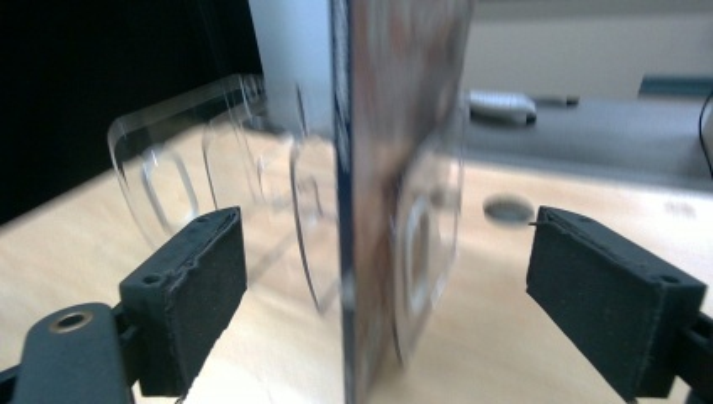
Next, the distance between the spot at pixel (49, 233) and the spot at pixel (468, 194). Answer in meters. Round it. Roughly 0.50 m in a straight line.
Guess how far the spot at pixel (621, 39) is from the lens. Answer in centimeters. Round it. Estimated at 109 cm.
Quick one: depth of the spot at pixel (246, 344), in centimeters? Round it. Depth: 28 cm.
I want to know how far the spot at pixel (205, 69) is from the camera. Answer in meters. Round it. Looks like 1.59 m.
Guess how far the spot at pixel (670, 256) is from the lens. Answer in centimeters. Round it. 30 cm, roughly.
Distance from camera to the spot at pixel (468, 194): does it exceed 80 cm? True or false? false
